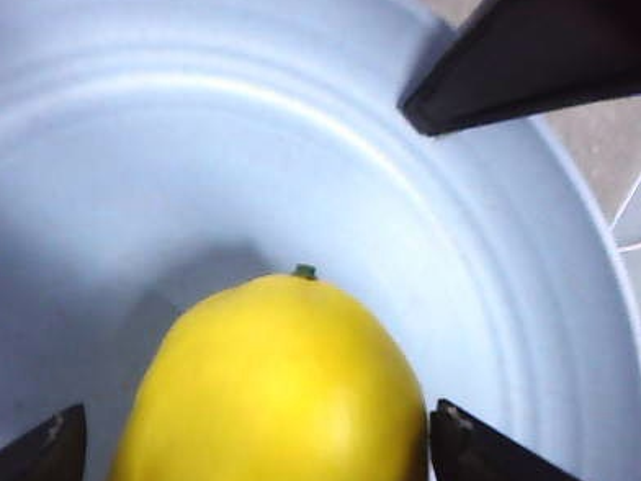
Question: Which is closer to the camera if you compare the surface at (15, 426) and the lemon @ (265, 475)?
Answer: lemon @ (265, 475)

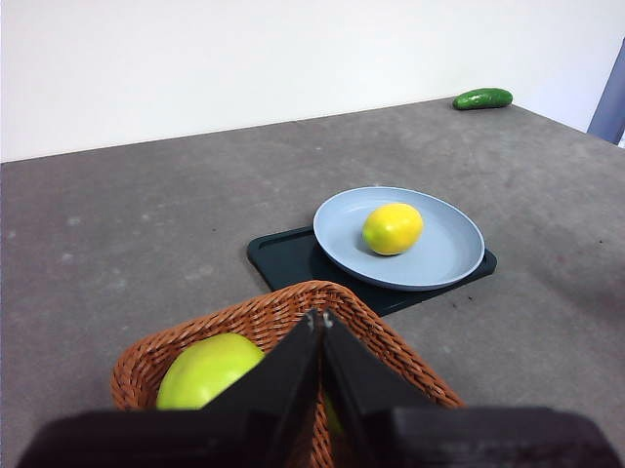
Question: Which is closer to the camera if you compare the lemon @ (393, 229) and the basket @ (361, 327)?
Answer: basket

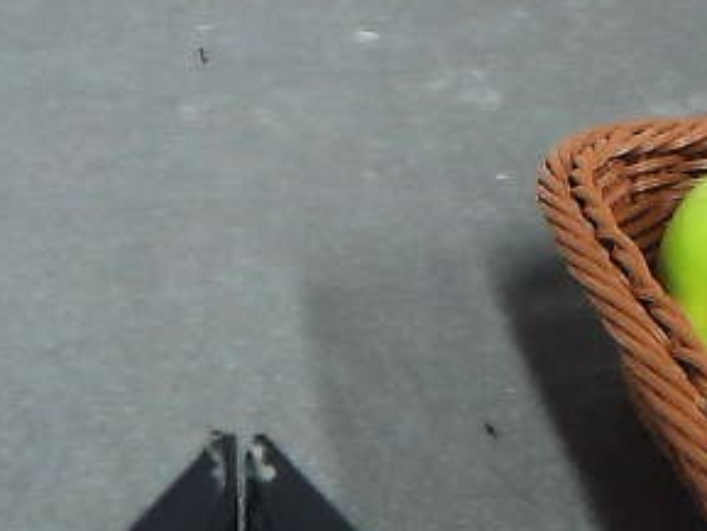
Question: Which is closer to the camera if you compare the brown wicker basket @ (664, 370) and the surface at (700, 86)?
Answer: brown wicker basket @ (664, 370)

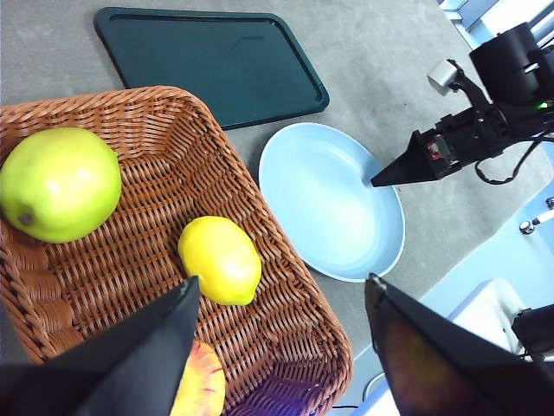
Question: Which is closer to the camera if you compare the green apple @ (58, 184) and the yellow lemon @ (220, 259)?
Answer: green apple

